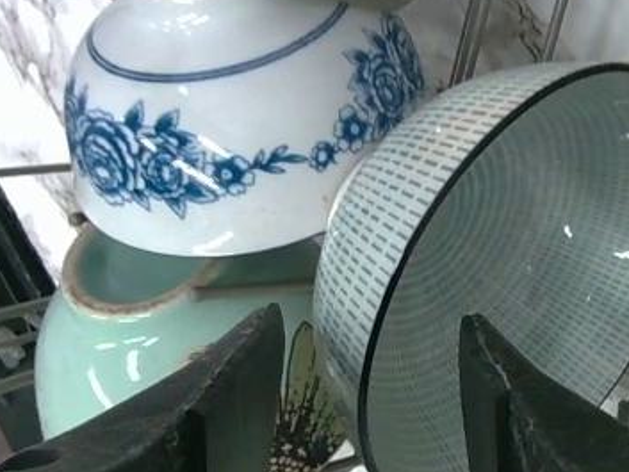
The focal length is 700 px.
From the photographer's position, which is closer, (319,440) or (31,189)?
(319,440)

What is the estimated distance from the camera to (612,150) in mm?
165

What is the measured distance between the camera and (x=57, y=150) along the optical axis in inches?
17.64

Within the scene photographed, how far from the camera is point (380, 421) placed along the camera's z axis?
15.3 centimetres

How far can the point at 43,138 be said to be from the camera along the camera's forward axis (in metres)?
0.456

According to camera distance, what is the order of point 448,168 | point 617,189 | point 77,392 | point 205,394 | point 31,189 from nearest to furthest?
point 205,394, point 448,168, point 617,189, point 77,392, point 31,189

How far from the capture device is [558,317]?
0.614 feet

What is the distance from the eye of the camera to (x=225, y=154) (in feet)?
0.581

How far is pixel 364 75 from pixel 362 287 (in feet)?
0.250

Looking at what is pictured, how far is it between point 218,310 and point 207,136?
0.052 meters

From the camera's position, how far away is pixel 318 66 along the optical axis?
0.179m

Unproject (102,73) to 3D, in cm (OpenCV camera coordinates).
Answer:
(-5.5, -4.2, 18.9)

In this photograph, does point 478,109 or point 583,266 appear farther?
point 583,266

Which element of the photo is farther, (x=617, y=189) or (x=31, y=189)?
(x=31, y=189)

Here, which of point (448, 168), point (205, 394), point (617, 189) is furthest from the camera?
point (617, 189)

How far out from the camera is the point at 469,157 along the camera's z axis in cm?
12.0

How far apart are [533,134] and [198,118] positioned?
0.082 m

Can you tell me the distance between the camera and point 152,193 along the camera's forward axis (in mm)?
186

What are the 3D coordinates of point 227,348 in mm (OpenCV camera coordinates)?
(-15, 19, 122)

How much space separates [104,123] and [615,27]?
0.164 meters

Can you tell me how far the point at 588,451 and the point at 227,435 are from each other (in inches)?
2.04

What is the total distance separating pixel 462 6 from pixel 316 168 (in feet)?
0.386

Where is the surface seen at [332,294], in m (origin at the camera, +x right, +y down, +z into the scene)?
(0.004, 0.012, 0.140)
